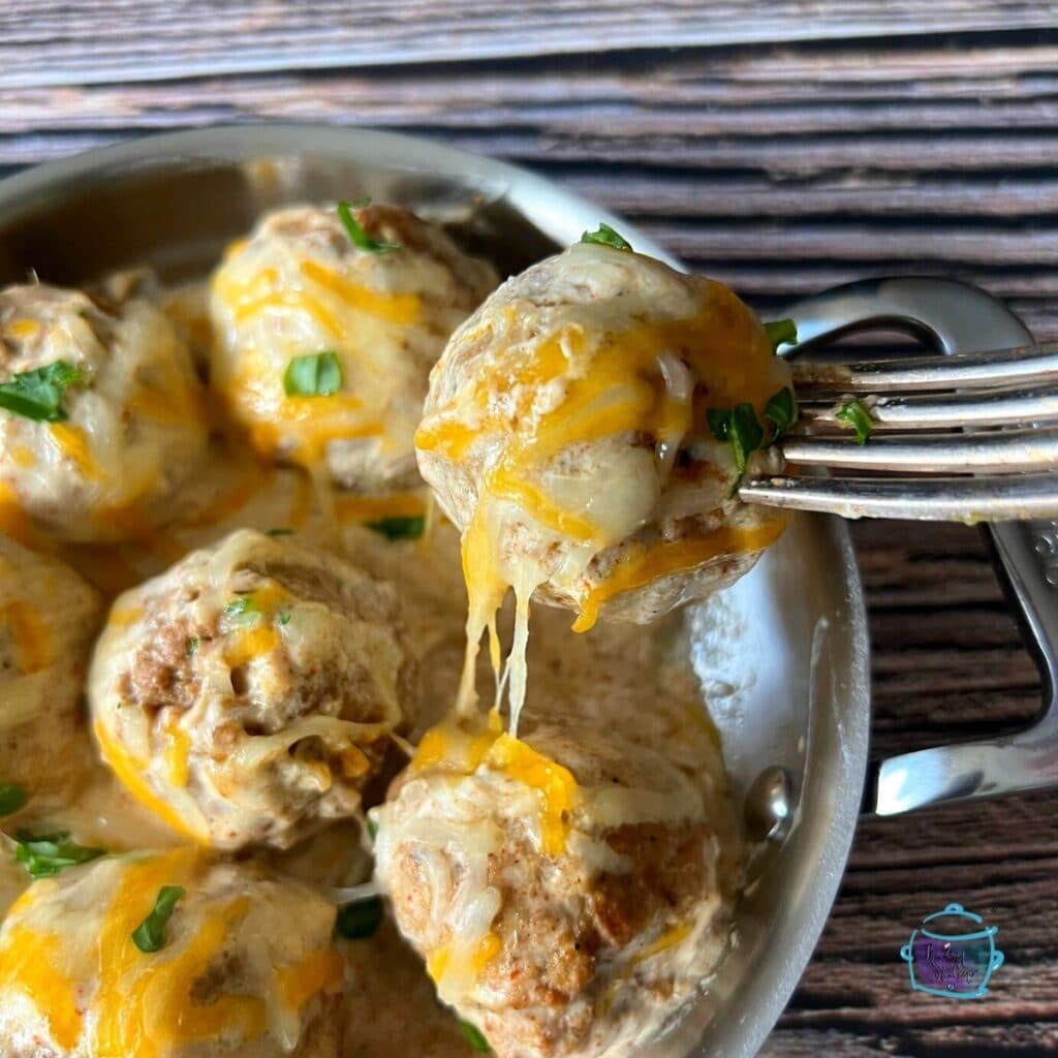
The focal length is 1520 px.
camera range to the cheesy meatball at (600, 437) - 16.0 cm
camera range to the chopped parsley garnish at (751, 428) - 16.9 cm
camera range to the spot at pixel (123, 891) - 18.5 cm
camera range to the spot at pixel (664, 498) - 16.7 cm
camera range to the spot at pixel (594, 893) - 17.6 cm
